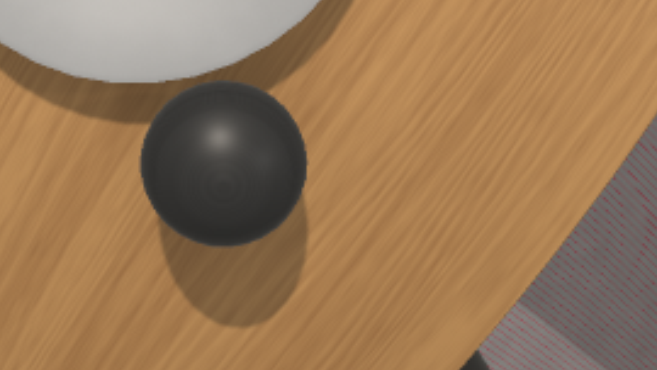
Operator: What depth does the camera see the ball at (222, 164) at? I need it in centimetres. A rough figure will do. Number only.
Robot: 25
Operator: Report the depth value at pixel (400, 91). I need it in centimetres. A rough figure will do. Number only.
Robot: 32
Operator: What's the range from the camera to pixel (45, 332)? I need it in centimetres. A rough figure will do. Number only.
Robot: 32
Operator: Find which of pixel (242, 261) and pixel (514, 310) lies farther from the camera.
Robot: pixel (514, 310)
